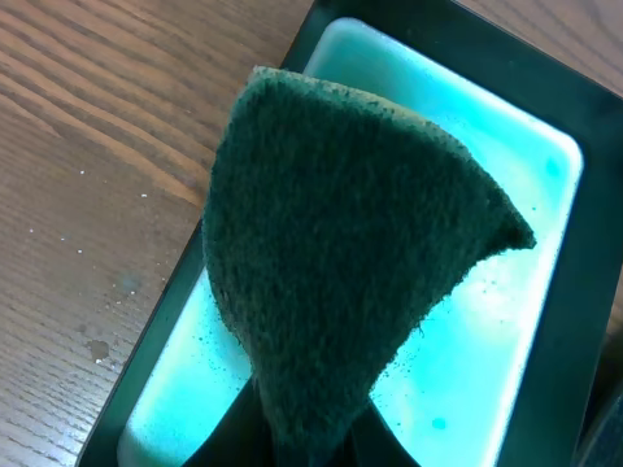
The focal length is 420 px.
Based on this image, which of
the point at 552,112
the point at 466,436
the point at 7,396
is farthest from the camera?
the point at 552,112

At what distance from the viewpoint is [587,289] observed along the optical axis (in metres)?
0.212

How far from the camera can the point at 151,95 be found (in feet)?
0.692

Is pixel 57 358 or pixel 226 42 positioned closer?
pixel 57 358

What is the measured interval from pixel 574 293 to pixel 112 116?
0.819ft

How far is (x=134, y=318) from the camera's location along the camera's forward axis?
192mm

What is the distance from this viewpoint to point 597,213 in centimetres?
22.8

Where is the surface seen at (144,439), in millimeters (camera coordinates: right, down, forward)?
(-72, 89, 180)

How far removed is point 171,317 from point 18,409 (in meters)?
0.075

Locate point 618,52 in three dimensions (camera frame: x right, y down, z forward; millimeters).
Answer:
(205, -121, 282)

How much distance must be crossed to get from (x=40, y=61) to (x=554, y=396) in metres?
0.296

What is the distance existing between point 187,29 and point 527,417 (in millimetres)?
264

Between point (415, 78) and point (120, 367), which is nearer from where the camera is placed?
point (120, 367)

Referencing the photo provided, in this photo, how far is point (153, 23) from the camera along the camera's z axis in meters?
0.218

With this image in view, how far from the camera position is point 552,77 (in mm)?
222

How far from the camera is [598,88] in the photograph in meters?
0.217

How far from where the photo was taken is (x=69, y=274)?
7.45 inches
